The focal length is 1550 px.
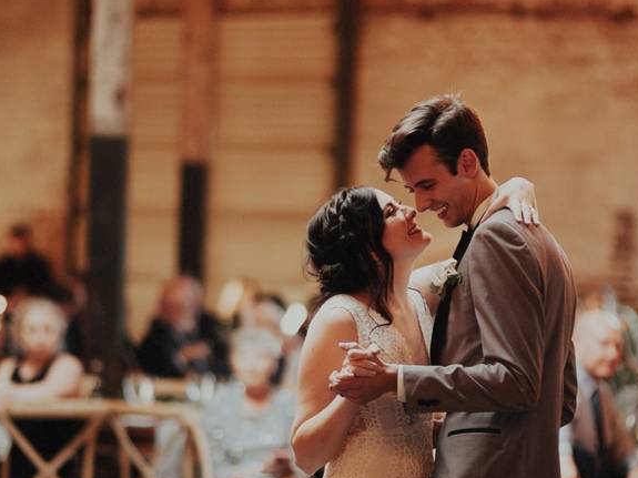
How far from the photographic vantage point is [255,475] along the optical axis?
591cm

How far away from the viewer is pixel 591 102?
11868 millimetres

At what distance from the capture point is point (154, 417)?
6653 millimetres

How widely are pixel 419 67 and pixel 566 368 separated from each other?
9222 millimetres

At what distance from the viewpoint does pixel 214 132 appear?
42.1 ft

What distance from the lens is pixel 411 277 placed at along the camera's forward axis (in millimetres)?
3446

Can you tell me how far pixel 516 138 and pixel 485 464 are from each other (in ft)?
30.3

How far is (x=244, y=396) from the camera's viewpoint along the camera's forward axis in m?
6.09

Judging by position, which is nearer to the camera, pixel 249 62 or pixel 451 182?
pixel 451 182

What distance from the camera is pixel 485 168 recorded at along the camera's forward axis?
125 inches

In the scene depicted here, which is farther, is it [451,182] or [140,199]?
[140,199]

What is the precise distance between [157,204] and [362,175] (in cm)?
182

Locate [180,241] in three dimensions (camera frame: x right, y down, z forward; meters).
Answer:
(-1.10, 0.02, 12.32)

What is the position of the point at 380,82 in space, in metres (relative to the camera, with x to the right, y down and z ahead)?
(0.49, -1.25, 12.41)

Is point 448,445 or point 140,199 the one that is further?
point 140,199

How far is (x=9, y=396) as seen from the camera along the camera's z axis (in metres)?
6.29

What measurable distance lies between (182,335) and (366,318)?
6628 mm

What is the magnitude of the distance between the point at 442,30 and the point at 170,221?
2.78 metres

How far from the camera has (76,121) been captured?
1338 cm

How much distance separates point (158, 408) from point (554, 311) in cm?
336

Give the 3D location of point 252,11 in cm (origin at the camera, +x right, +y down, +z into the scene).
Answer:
(-55, -188, 1280)
